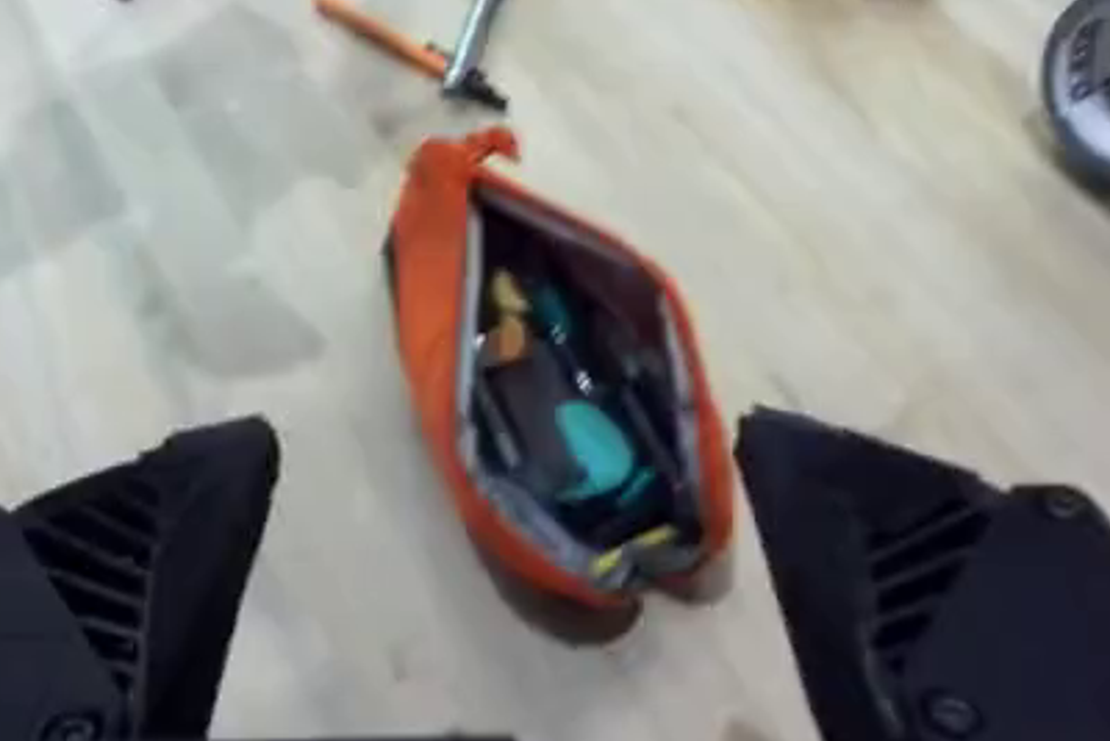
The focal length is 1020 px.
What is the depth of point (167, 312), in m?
0.50
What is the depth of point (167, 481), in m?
0.16
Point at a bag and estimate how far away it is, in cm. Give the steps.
Location: (573, 423)
Edges: (481, 133), (626, 605)
Size in the image = √((626 − 481)² + (605 − 133)²) = 494 px
Physical size ≈ 20.3 cm
Depth = focal length × physical size ÷ size in the image = 1020 × 20.3 ÷ 494 = 41.9 cm
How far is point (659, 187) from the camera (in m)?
0.52
